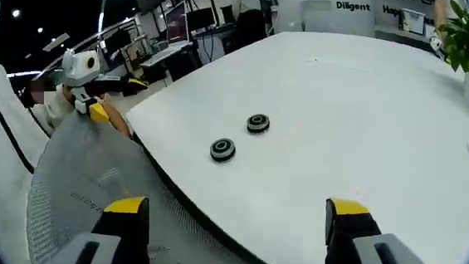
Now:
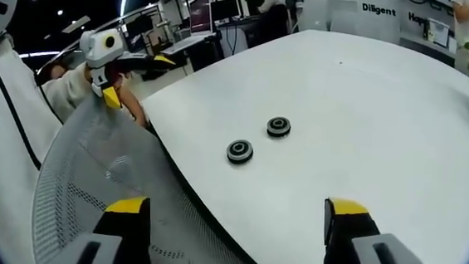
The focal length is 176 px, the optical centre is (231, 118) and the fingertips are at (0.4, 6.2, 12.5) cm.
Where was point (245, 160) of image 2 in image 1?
[228, 157]
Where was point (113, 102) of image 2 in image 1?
[100, 115]
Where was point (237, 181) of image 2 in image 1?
[223, 178]
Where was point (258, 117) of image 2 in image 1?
[238, 117]
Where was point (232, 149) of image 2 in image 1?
[214, 147]
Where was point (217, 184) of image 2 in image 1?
[204, 182]
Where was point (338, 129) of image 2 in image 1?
[315, 120]
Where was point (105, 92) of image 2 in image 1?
[92, 107]
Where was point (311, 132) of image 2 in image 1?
[292, 126]
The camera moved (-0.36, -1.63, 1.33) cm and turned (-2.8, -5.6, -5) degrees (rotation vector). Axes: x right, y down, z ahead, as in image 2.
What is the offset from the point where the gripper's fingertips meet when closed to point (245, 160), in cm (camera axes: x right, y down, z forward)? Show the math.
Same point in image 1: (228, 157)
Lens distortion: too large to triangulate
Depth by eye ≈ 27.1 cm
Right of the camera = (x − centre x) × depth ÷ focal length = (245 − 231) × 27.1 ÷ 176 = 2.2 cm
Down from the camera = (y − centre y) × depth ÷ focal length = (160 − 118) × 27.1 ÷ 176 = 6.5 cm
From the fingertips = (right, down, depth) − fingertips = (2.2, 6.5, 27.1) − (0.4, 6.2, 12.5) = (1.8, 0.3, 14.6) cm
If I closed now, would that point be between the fingertips? no
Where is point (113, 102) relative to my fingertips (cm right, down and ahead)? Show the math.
Same point in image 1: (100, 115)
Lens distortion: too large to triangulate
Depth by eye ≈ 23.2 cm
Right of the camera ≈ -18.7 cm
Down from the camera ≈ -2.5 cm
From the fingertips = (right, down, depth) − fingertips = (-18.7, -2.5, 23.2) − (0.4, 6.2, 12.5) = (-19.1, -8.7, 10.7) cm
If I closed now, would that point be between the fingertips? no
